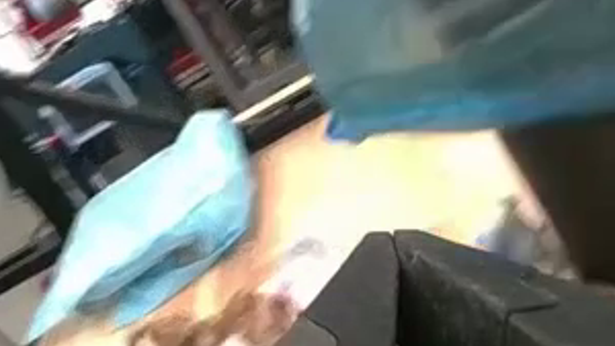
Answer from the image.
**Question:** Work out how far the surface at (x=515, y=82) is from the camera's viewpoint.
**Answer:** 20.6 centimeters

**Question:** Find the difference in distance from the camera, the surface at (x=95, y=52) versus the surface at (x=408, y=80).
**Answer:** 258.4 centimeters

**Question:** Tell me the distance from the viewpoint to the surface at (x=302, y=320).
**Answer:** 7.5 centimeters

